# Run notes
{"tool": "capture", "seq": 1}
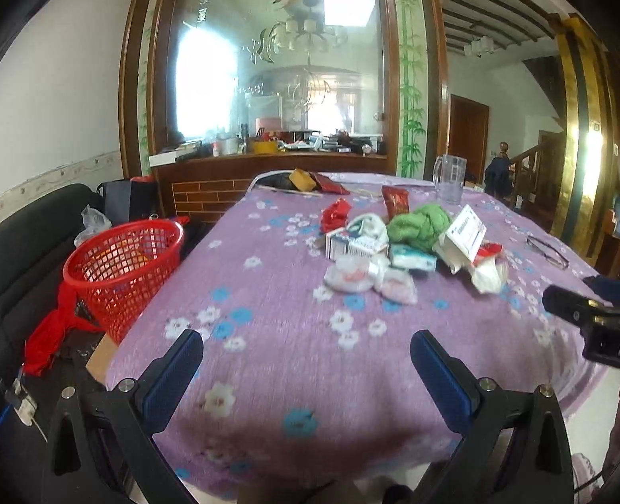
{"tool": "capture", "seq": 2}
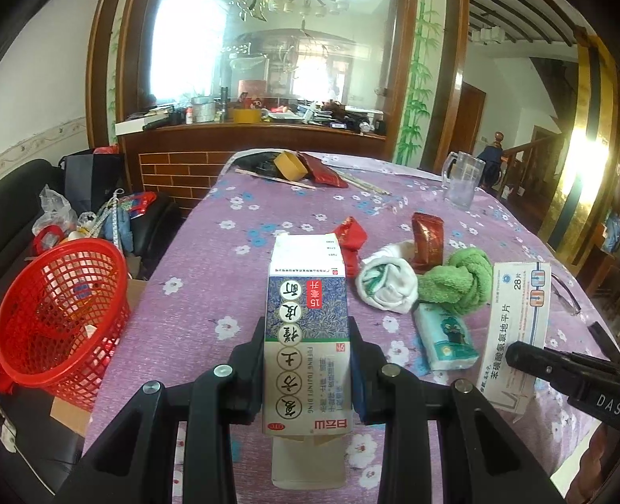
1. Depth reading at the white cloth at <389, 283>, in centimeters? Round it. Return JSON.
{"estimate_cm": 22}
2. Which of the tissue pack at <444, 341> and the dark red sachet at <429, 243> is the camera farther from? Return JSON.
{"estimate": "dark red sachet"}
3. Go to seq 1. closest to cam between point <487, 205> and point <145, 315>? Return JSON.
{"estimate": "point <145, 315>"}
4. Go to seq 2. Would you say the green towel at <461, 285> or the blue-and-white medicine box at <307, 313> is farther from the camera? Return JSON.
{"estimate": "green towel"}
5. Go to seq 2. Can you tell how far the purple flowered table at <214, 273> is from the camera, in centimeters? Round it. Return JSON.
{"estimate_cm": 26}
